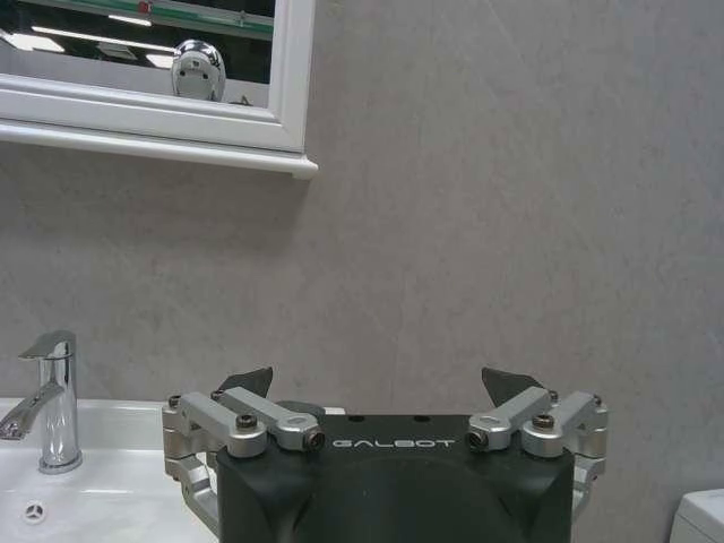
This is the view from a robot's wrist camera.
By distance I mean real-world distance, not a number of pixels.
distance from the point at 709,329 to the point at 420,351	55.3 cm
the point at 709,329 camera depth	80.0 cm
true distance the point at 691,214 to the point at 367,192	57.4 cm
greater camera distance (the point at 111,87, the point at 367,192)	The point at 367,192
closest between the point at 691,214 and the point at 181,247	The point at 181,247
depth reading for the point at 657,87	70.8 cm
depth reading for the point at 420,351	72.0 cm
